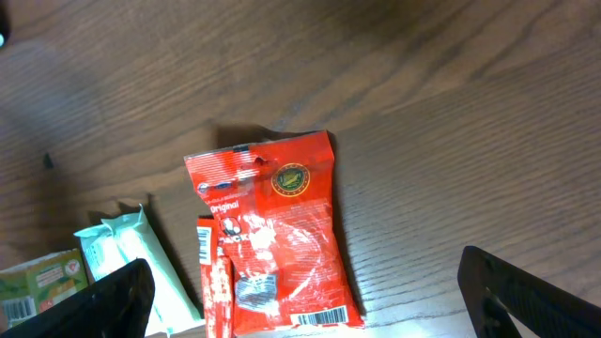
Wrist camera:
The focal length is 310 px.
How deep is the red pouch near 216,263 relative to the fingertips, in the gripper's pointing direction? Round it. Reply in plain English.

The red pouch near 216,263: 14 centimeters.

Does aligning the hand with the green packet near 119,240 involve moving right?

no

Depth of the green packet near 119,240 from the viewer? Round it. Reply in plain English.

It's about 27 centimeters away.

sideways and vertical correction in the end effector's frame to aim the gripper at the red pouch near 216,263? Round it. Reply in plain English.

Go 7 centimeters to the left and 12 centimeters down.

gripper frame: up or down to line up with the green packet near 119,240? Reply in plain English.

You'd move down.

